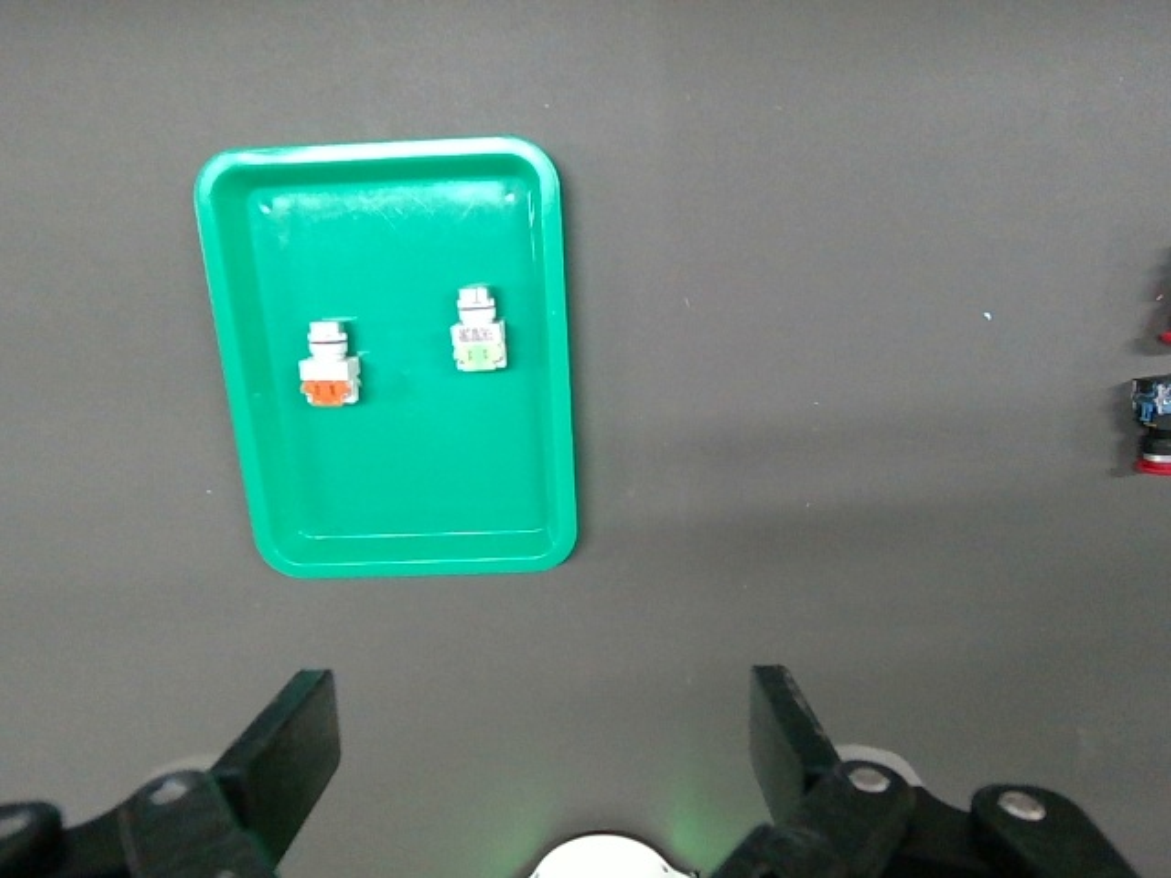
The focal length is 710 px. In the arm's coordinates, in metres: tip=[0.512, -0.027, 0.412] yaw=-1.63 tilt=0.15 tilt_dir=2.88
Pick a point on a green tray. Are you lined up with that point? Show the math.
Green tray: pixel (441, 474)
Where the gripper would land: (594, 402)
Offset right in the image ≈ -0.127 m
Offset up in the image ≈ -0.059 m
Image right, in the arm's axes = (cos(yaw), sin(yaw)) = (cos(-1.63), sin(-1.63)) = (-0.059, -0.998)
Image up, in the arm's axes = (-sin(yaw), cos(yaw)) = (0.998, -0.059)
Move = offset right × image right + offset up × image up = -0.127 × (-0.059, -0.998) + (-0.059) × (0.998, -0.059) = (-0.051, 0.130) m
Goal = tip + move = (0.512, -0.027) + (-0.051, 0.130) = (0.461, 0.103) m
Distance to move = √((-0.051)² + 0.130²) = 0.140 m
Lined up (within 0.02 m)? 0.140 ≥ 0.02, so no
